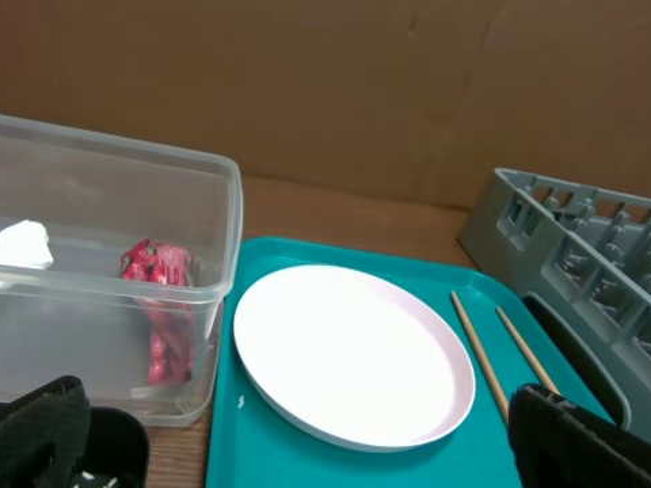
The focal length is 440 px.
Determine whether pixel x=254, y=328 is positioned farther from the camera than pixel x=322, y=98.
no
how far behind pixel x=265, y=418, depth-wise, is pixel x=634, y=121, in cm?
approximately 38.7 cm
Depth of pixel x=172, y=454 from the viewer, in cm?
approximately 24.5 cm
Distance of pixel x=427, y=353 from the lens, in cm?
approximately 36.6 cm
